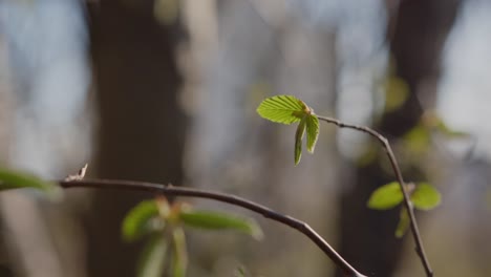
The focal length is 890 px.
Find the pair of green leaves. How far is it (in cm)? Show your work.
Location: (397, 197)
Edges: (367, 204), (441, 198)
Size in pixels = √((441 − 367)² + (204 − 198)²) = 74 px
True size ≈ 4.4 cm
Distance from the camera = focal length × true size / size in pixels = 890 × 4.4 / 74 = 52.9 cm
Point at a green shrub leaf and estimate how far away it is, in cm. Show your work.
Location: (220, 221)
Edges: (179, 215), (260, 229)
Size in pixels = √((260 − 179)² + (229 − 215)²) = 82 px
True size ≈ 4.9 cm
Distance from the camera = focal length × true size / size in pixels = 890 × 4.9 / 82 = 53.2 cm
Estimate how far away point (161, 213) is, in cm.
53.2
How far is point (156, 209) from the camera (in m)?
0.530
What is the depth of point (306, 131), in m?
0.449
